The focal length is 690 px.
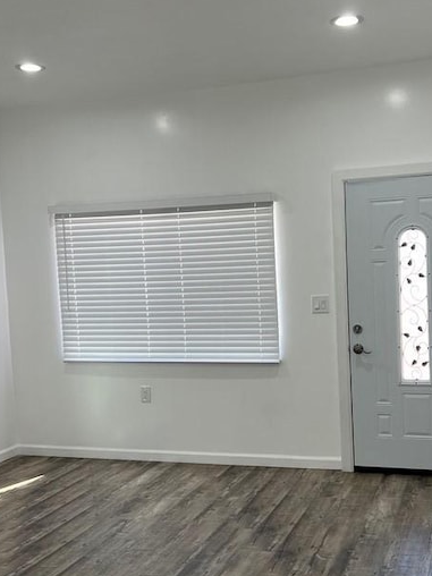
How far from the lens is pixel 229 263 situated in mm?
4913

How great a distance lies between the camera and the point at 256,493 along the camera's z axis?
430cm

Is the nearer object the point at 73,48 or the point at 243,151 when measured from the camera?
the point at 73,48

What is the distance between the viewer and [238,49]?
4035 mm

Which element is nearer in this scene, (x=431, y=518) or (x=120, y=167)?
(x=431, y=518)

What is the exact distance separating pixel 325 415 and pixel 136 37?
2.65 metres

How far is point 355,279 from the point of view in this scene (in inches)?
179

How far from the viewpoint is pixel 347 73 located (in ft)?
14.9

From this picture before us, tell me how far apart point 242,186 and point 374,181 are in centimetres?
93

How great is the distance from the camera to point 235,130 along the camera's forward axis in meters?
4.85

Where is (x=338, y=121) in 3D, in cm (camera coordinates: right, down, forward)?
(81, -110, 457)

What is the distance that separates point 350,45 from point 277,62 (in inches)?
20.0

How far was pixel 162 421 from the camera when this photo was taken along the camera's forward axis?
516 cm

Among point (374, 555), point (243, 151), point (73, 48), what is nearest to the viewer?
point (374, 555)

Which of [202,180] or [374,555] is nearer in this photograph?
[374,555]

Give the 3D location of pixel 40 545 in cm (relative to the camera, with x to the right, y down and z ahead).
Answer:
(-93, 137, 372)

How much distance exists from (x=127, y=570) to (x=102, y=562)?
0.60 ft

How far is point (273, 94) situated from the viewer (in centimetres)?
473

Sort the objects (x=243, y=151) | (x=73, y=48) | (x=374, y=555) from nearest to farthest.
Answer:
(x=374, y=555), (x=73, y=48), (x=243, y=151)

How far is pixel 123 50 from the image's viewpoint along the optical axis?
13.3 ft

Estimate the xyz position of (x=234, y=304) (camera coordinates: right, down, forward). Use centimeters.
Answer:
(13, 12, 492)

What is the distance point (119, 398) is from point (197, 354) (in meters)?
0.74

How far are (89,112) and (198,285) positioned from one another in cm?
153
